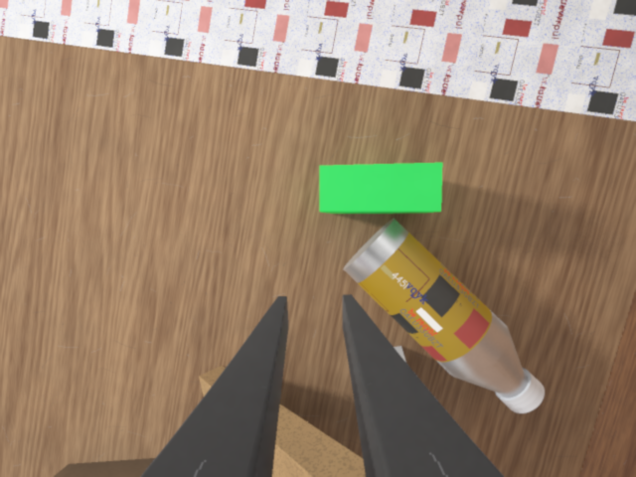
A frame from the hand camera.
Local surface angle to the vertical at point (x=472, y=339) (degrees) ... 82 degrees
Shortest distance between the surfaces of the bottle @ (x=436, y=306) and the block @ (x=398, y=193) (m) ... 0.004 metres
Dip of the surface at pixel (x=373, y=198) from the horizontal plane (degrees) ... 0 degrees
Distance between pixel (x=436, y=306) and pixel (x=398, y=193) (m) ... 0.082 metres
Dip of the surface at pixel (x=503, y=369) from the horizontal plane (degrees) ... 27 degrees
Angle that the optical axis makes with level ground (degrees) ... 81 degrees
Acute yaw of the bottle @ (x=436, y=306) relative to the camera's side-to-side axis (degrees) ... 44 degrees
